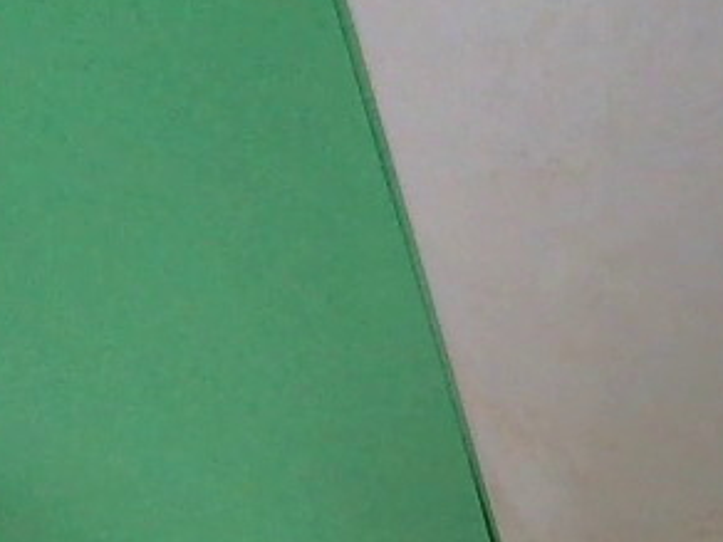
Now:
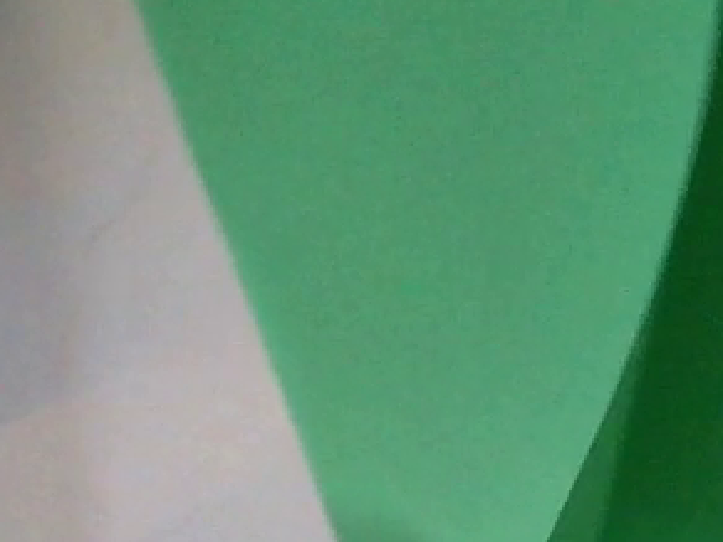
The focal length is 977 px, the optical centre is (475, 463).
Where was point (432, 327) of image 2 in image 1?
[66, 253]
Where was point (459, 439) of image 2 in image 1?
[107, 385]
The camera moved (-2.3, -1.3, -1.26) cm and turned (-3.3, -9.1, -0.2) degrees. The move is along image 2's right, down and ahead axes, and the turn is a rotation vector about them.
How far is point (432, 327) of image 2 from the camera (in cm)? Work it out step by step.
Match in image 1: (66, 253)
Lens distortion: small
With the camera's turn undone = (66, 253) rotated by (3.3, 9.1, 0.2) degrees = (235, 205)
Parallax in x = 235 − 432 = -197 px
Pixels from centre = 235 − 475 = -240 px
Depth = (focal length × move right − pixels from centre × move ahead) / parallax = (977 × (-2.3) − (-240) × (-1.26)) / (-197) = (-2247.1 − 302.4) / (-197) = -2549.5 / (-197) = 12.9 cm
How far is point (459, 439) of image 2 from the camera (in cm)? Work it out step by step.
Match in image 1: (107, 385)
Lens distortion: small
With the camera's turn undone = (107, 385) rotated by (3.3, 9.1, 0.2) degrees = (274, 332)
Parallax in x = 274 − 459 = -185 px
Pixels from centre = 274 − 475 = -201 px
Depth = (focal length × move right − pixels from centre × move ahead) / parallax = (977 × (-2.3) − (-201) × (-1.26)) / (-185) = (-2247.1 − 253.26) / (-185) = -2500.36 / (-185) = 13.5 cm
